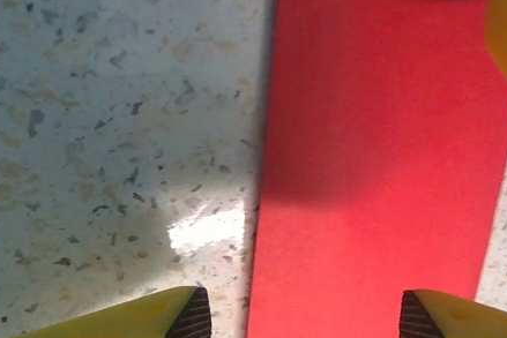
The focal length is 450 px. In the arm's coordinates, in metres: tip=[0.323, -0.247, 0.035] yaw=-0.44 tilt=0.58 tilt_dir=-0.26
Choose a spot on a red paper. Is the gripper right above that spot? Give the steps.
Red paper: pixel (393, 110)
Spot straight below the gripper: (252, 250)
Offset right in the image ~ 0.042 m
Offset up in the image ~ 0.030 m
Image right, in the arm's axes = (cos(yaw), sin(yaw)) = (cos(-0.44), sin(-0.44)) = (0.905, -0.426)
Image up, in the arm's axes = (-sin(yaw), cos(yaw)) = (0.426, 0.905)
Move = offset right * image right + offset up * image up = 0.042 * (0.905, -0.426) + 0.030 * (0.426, 0.905) = (0.051, 0.009) m
Goal = tip + move = (0.323, -0.247) + (0.051, 0.009) = (0.374, -0.238) m
Distance to move = sqrt(0.051**2 + 0.009**2) = 0.052 m
Lined up (within 0.02 m)? 0.052 >= 0.02, so no
